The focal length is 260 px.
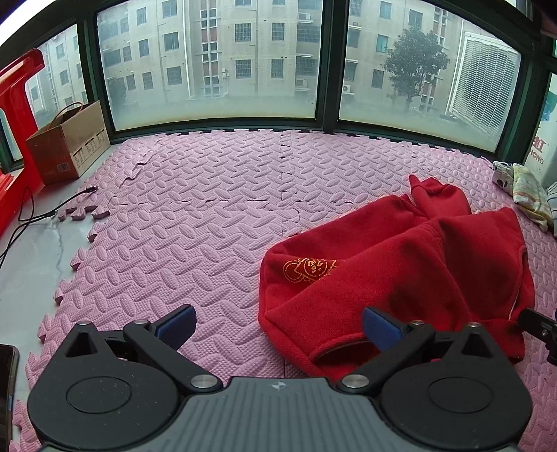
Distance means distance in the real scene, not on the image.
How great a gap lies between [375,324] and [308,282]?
0.355 feet

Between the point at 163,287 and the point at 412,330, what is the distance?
0.238 metres

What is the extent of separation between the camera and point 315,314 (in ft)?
0.561

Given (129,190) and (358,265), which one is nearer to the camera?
(358,265)

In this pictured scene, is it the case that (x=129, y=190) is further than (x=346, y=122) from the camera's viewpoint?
No

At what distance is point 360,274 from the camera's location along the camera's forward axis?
180mm

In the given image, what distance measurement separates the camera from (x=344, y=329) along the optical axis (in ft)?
0.513

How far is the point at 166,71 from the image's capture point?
0.485 m

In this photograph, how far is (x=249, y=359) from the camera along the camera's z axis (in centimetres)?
20.1

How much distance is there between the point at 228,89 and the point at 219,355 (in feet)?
1.910

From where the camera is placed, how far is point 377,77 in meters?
0.497

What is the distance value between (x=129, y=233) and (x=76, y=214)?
0.508 feet

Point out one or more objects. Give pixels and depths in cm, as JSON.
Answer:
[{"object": "pink mat", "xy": [195, 243], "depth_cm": 29.6}, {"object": "red sweater", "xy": [400, 275], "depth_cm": 17.3}]

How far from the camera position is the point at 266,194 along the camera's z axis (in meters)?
0.368

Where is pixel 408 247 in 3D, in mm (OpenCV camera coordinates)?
(100, 2, 184)

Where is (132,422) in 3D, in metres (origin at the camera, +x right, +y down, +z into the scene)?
(-0.032, 0.039, 0.040)

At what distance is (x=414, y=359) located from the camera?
0.236 feet

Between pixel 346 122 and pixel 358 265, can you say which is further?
pixel 346 122
